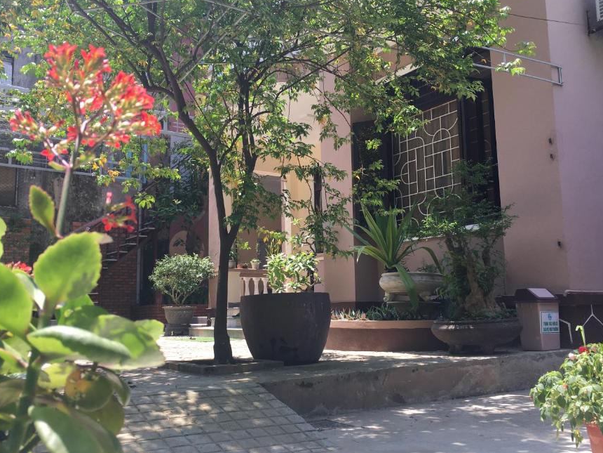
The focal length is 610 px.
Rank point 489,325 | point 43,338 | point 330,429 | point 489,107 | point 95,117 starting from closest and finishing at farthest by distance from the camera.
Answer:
point 43,338, point 95,117, point 330,429, point 489,325, point 489,107

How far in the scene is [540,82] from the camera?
7.38 meters

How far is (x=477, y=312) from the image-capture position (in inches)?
272

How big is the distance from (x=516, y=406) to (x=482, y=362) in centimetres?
68

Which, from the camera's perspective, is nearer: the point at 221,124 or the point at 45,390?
the point at 45,390

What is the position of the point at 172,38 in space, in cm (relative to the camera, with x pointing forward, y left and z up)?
(662, 140, 204)

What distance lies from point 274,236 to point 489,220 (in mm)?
2537

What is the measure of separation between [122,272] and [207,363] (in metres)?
10.0

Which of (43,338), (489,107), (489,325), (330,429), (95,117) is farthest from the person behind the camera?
(489,107)

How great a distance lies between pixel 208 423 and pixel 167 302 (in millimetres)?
11587

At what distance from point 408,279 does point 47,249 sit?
7.07 metres

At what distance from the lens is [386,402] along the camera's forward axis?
5.58m

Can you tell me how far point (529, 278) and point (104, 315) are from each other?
7.27m

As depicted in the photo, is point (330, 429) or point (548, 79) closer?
point (330, 429)

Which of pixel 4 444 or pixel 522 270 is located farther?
pixel 522 270

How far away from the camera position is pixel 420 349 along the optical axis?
773 cm

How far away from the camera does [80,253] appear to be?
25.6 inches

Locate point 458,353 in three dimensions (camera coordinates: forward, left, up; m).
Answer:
(6.82, -1.74, -1.41)

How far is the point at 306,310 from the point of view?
6.26 metres

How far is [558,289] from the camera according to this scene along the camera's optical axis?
6967 millimetres

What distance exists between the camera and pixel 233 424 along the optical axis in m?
4.18

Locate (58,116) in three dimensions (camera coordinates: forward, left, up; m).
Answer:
(6.74, 2.72, 1.22)

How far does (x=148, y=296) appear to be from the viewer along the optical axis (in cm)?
1595
